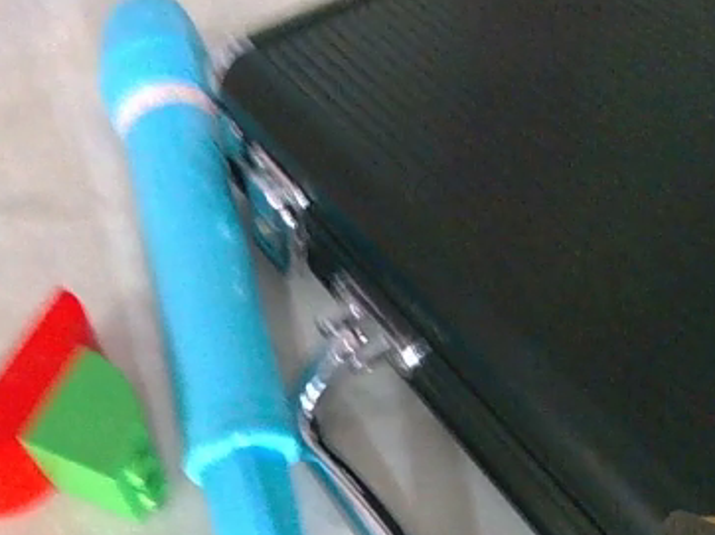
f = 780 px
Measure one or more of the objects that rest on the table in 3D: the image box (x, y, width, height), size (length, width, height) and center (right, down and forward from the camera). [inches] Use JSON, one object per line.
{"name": "green block", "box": [22, 349, 144, 172], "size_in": [1.4, 1.3, 1.2], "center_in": [-2.6, 2.0, 8.4]}

